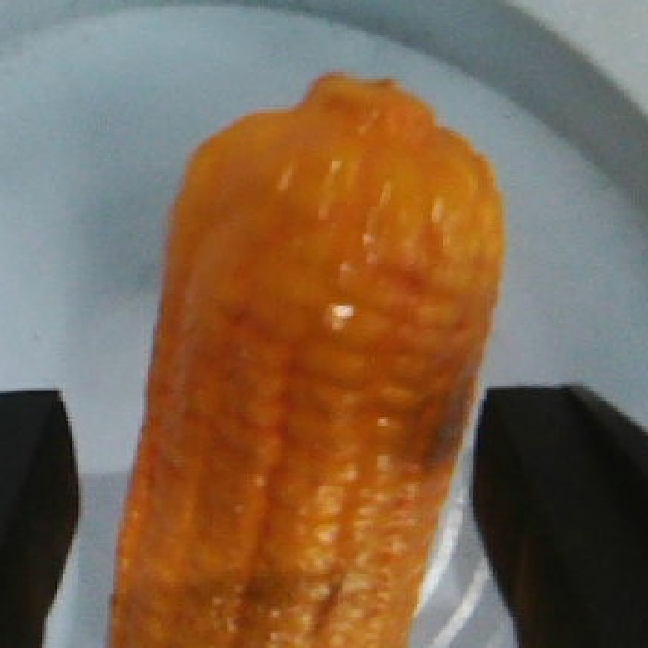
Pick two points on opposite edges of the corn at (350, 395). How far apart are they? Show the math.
True size ≈ 4.3 cm
Edges: (151, 363), (468, 414)
Size in pixels = √((468 − 151)² + (414 − 363)²) = 321 px
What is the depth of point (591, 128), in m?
0.139
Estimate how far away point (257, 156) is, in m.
0.111
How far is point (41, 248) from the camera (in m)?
0.169
